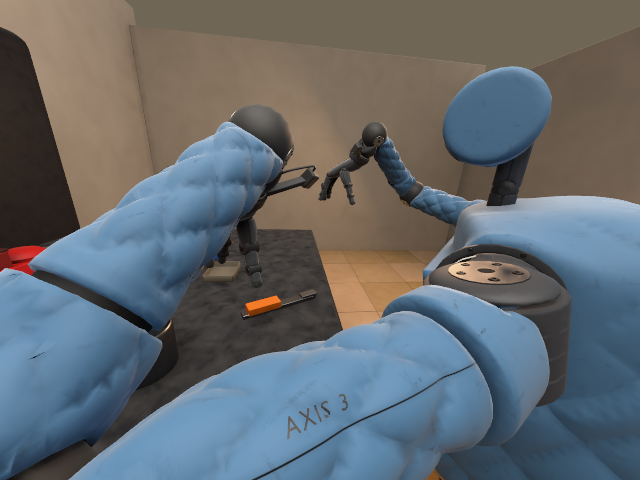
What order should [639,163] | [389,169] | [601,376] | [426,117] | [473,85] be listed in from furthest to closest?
[426,117] → [639,163] → [389,169] → [473,85] → [601,376]

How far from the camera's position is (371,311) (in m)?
1.977

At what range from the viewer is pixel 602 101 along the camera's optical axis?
5.950 ft

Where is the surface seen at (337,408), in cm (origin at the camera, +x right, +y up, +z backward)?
(0.8, -7.8, -10.8)

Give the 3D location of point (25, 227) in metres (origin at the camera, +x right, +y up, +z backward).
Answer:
(-1.469, 0.062, -1.154)

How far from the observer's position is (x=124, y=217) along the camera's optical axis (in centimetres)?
12.8

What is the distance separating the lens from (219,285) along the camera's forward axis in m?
0.766

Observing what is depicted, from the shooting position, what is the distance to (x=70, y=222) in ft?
4.562

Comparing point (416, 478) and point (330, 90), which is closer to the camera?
point (416, 478)

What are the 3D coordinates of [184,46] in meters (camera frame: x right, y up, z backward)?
(-1.406, 2.009, -2.402)

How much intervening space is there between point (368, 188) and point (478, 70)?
6.195ft

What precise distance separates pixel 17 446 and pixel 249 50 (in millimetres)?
3253

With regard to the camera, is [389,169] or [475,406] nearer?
[475,406]

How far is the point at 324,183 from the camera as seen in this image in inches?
30.30

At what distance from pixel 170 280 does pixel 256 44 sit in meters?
3.199

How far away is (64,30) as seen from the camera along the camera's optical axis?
1.654 metres

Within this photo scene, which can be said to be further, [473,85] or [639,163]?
[639,163]

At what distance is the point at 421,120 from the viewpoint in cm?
291.1

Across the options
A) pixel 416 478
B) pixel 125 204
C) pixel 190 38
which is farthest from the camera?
pixel 190 38

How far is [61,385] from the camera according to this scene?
0.089 meters

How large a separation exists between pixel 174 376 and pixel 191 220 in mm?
446

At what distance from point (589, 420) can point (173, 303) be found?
0.386 m

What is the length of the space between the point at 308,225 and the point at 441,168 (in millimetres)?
1962
